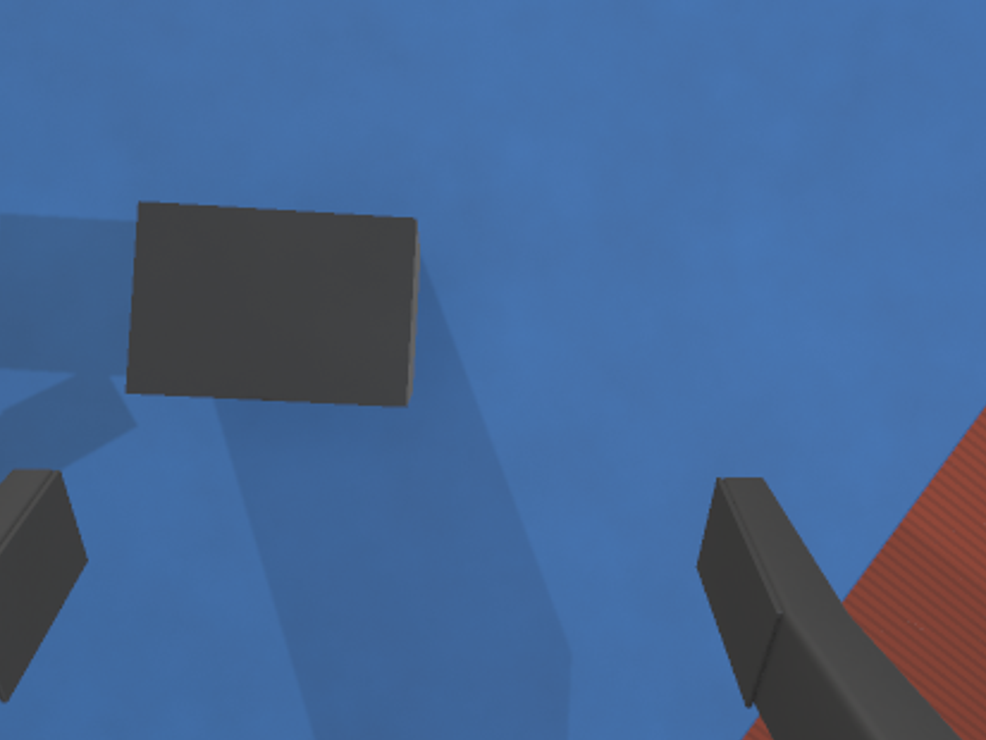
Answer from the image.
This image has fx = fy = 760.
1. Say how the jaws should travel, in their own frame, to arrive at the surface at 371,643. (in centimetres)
Left: 2.4 cm, down: 16.0 cm and forward: 10.3 cm.
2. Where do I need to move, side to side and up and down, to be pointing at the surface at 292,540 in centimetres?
Left: 5.4 cm and down: 12.5 cm.
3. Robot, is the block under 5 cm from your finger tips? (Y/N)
N.
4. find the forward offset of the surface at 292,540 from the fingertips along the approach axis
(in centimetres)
12.2 cm.
